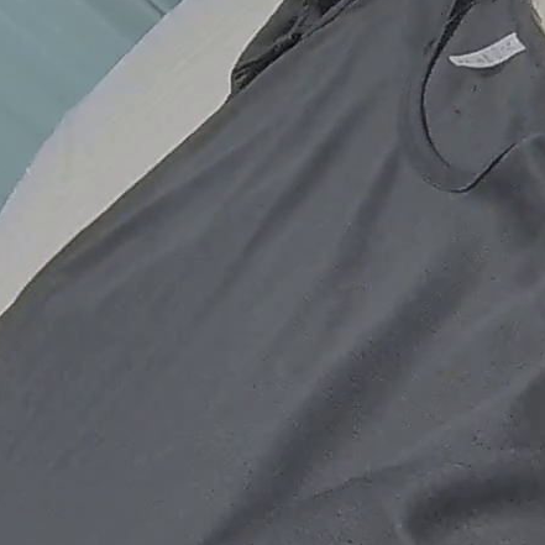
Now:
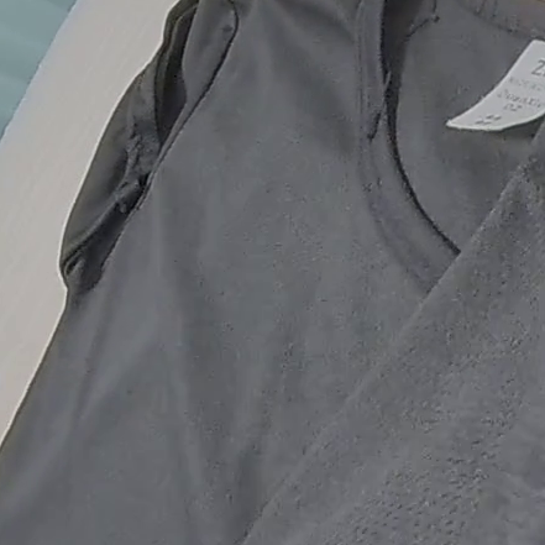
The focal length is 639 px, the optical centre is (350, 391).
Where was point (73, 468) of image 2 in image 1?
[133, 294]
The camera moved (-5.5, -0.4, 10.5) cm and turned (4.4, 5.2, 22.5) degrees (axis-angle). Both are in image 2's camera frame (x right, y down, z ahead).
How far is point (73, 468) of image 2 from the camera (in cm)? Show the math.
In image 1: (133, 294)
Lens distortion: too large to triangulate
Depth ≈ 28.7 cm
